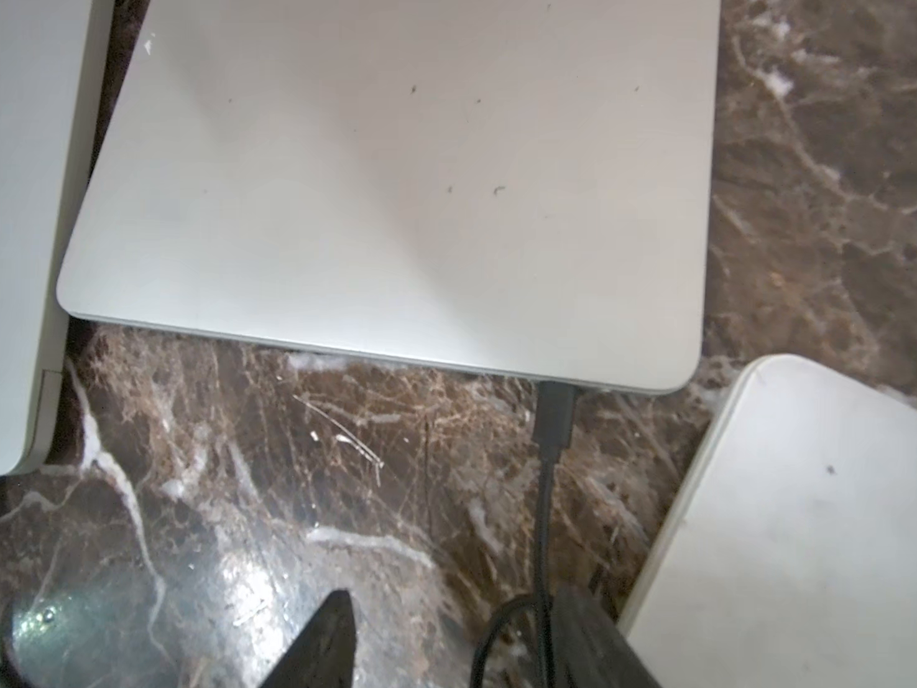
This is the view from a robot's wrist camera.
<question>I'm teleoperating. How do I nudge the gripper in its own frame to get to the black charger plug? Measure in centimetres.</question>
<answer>2.6 cm to the right, 2.9 cm up, 3.3 cm forward.</answer>
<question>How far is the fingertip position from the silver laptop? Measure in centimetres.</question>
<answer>10.9 cm.</answer>
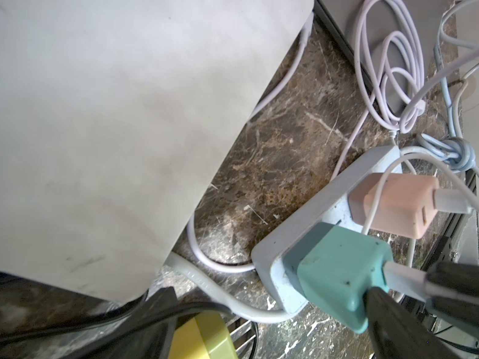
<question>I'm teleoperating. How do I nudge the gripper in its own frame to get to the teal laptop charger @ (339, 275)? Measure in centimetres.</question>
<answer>3.4 cm to the right, 0.6 cm up, 0.7 cm forward.</answer>
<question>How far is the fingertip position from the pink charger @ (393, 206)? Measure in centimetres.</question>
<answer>9.8 cm.</answer>
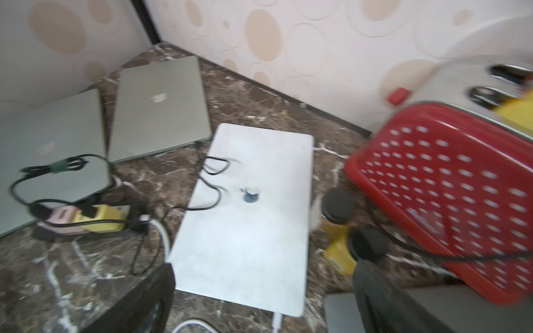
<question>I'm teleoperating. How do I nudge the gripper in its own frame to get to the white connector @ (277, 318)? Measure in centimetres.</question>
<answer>1.6 cm to the right, 20.7 cm down, 8.3 cm forward.</answer>
